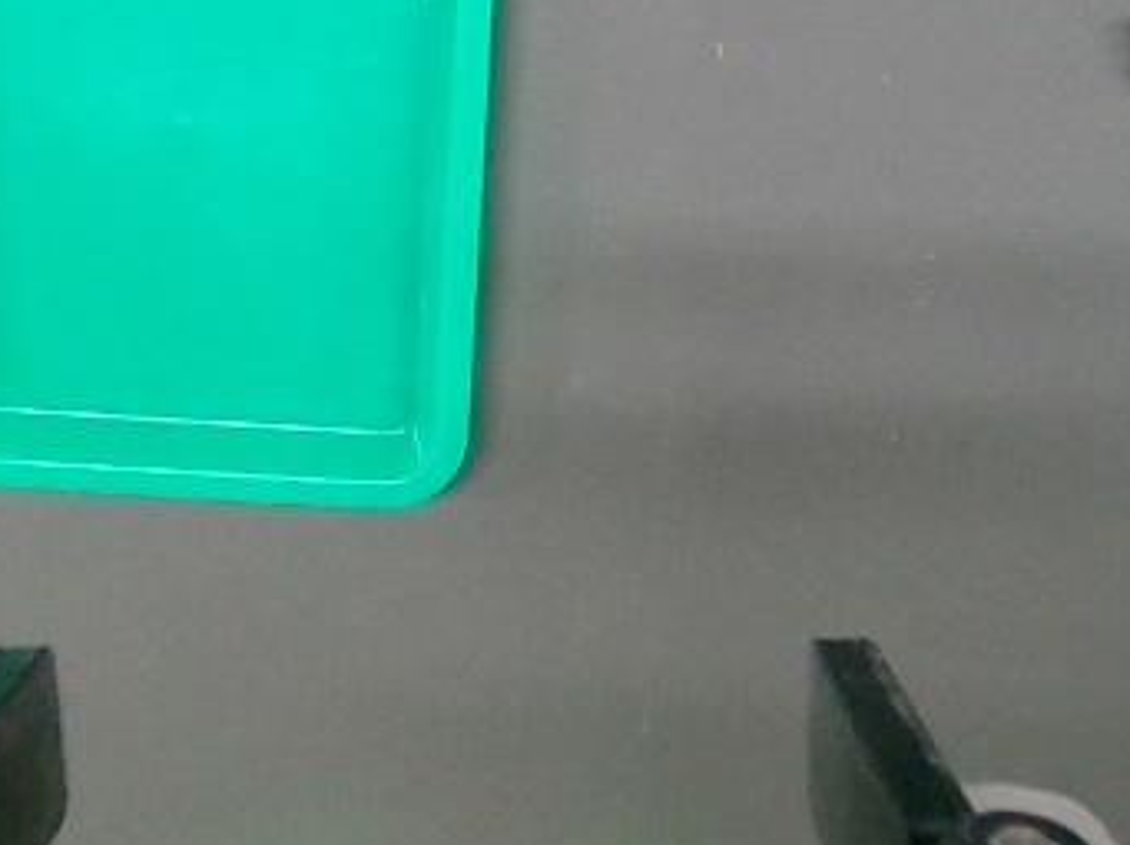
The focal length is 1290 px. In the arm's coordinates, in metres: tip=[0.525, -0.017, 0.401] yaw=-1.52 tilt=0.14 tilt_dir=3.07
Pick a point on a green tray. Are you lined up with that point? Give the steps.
Green tray: pixel (164, 97)
Going straight down, the gripper lands at: (511, 179)
Error right in the image ≈ -0.148 m
Error up in the image ≈ 0.039 m
Image right, in the arm's axes = (cos(yaw), sin(yaw)) = (cos(-1.52), sin(-1.52)) = (0.051, -0.999)
Image up, in the arm's axes = (-sin(yaw), cos(yaw)) = (0.999, 0.051)
Move = error right × image right + error up × image up = -0.148 × (0.051, -0.999) + 0.039 × (0.999, 0.051) = (0.031, 0.150) m
Goal = tip + move = (0.525, -0.017) + (0.031, 0.150) = (0.556, 0.133) m
Distance to move = √(0.031² + 0.150²) = 0.153 m
Lined up (within 0.02 m)? 0.153 ≥ 0.02, so no
